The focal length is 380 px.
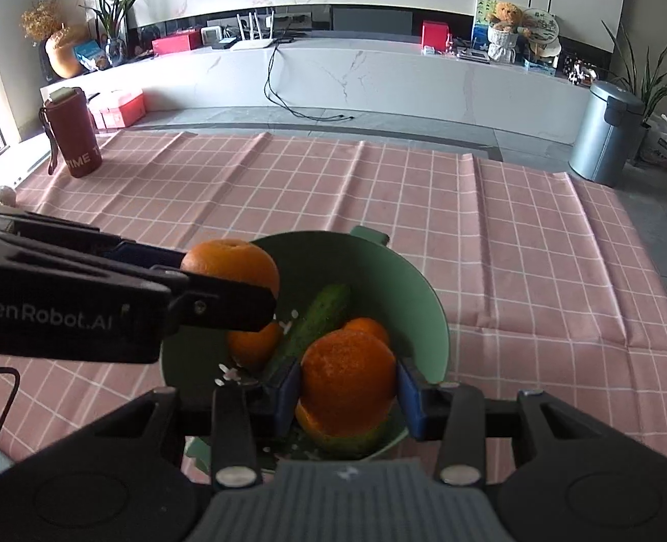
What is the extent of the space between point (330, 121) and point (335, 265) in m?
1.410

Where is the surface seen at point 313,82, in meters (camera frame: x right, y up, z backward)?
(-0.099, 0.854, -1.589)

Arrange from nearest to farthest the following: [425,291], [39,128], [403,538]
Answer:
[403,538]
[425,291]
[39,128]

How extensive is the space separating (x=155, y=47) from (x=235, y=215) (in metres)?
1.900

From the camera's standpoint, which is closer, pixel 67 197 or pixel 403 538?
pixel 403 538

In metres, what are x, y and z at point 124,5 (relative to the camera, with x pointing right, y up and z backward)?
(-1.203, 1.504, -1.536)

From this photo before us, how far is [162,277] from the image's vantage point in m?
0.098

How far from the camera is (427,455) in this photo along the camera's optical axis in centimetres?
25.2

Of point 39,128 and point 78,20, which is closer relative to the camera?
point 78,20

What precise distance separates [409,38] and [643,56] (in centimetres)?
121.3

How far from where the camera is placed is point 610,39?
48.20 inches

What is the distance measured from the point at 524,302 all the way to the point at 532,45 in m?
1.616

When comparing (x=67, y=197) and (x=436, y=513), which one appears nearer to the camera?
(x=436, y=513)

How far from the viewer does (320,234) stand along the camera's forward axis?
0.308m

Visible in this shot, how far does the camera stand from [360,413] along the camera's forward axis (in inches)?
4.70

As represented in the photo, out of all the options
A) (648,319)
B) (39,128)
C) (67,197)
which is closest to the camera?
(648,319)

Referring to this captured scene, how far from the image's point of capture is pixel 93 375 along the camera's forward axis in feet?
0.985

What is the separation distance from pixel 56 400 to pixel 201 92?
1.807 metres

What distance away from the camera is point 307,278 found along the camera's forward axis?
325 millimetres

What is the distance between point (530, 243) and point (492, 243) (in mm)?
52

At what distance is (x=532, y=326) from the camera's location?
12.85 inches

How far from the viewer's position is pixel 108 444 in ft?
0.194

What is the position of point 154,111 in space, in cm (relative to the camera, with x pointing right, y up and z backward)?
(-99.8, 88.1, -182.4)
